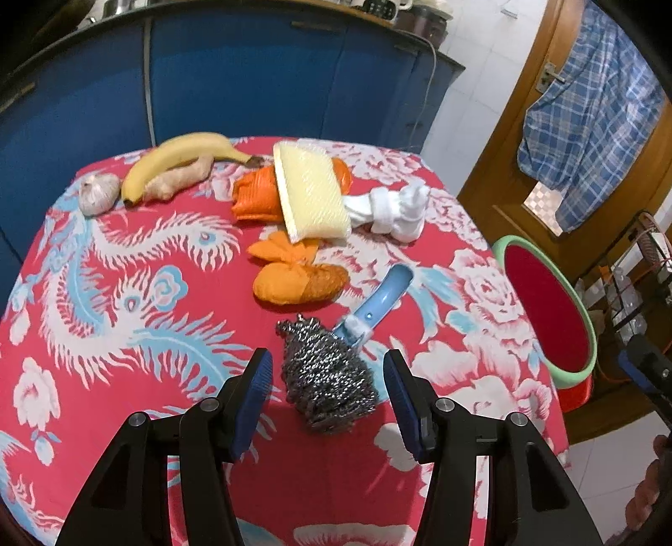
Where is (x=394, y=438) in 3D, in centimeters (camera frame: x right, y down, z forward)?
(3.9, 9.2, 13.5)

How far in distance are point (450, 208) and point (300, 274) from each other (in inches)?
9.56

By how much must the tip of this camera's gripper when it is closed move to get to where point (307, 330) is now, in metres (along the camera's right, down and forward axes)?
(-0.012, -0.011, 0.008)

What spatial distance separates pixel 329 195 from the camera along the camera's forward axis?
0.19 m

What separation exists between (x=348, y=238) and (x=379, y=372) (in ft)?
0.39

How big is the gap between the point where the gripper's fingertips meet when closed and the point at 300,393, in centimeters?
2.5

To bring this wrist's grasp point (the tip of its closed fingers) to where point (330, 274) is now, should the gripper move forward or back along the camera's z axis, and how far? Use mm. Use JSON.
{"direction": "forward", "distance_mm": 34}

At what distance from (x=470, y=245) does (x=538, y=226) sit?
1.11 meters

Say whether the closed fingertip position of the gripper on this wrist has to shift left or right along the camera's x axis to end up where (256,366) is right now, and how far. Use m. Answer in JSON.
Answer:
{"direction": "left", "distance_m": 0.030}

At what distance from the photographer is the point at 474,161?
1.03 m

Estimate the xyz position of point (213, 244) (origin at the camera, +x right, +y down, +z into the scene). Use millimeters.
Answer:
(-94, -34, 192)

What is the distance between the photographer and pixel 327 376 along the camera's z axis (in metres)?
0.12

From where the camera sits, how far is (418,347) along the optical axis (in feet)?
0.57

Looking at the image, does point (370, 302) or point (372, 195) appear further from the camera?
point (372, 195)

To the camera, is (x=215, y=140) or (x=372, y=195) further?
(x=215, y=140)

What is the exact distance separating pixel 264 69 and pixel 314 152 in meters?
0.42

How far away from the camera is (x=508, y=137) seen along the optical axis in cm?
82.2

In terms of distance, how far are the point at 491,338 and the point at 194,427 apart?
8.81 inches

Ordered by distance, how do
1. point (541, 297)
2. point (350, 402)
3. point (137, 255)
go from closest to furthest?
point (350, 402)
point (137, 255)
point (541, 297)

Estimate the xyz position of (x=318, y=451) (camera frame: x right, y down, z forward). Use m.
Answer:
(-0.007, 0.092, 0.124)

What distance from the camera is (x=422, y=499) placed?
11.2 centimetres

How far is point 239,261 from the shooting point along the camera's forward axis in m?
0.19

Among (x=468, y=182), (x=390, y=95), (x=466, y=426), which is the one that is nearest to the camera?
(x=466, y=426)

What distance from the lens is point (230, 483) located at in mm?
103

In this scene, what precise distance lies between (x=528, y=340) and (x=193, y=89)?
25.28 inches

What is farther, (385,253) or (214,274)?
(385,253)

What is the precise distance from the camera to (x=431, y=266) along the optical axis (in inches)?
8.89
